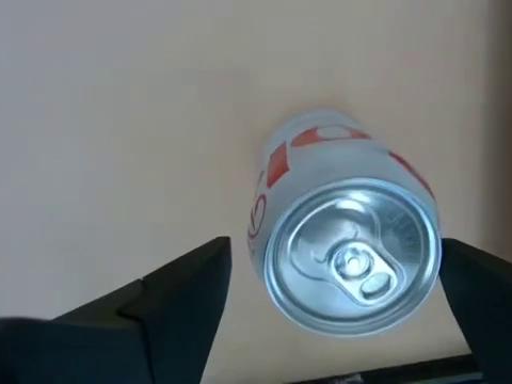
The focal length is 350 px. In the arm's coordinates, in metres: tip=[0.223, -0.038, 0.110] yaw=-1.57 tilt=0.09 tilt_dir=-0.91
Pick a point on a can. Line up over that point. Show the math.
Can: at (345, 236)
Going straight down, the gripper lands at: (339, 253)
Error right in the image ≈ 0.001 m
Error up in the image ≈ 0.007 m
Image right, in the arm's axes = (cos(yaw), sin(yaw)) = (cos(-1.57), sin(-1.57)) = (0.001, -1.000)
Image up, in the arm's axes = (-sin(yaw), cos(yaw)) = (1.000, 0.001)
Move = error right × image right + error up × image up = 0.001 × (0.001, -1.000) + 0.007 × (1.000, 0.001) = (0.007, -0.001) m
Target = tip + move = (0.223, -0.038) + (0.007, -0.001) = (0.230, -0.039) m
Distance to move = √(0.007² + (-0.001)²) = 0.007 m
Lined up already (within 0.02 m)? 0.007 < 0.02, so yes
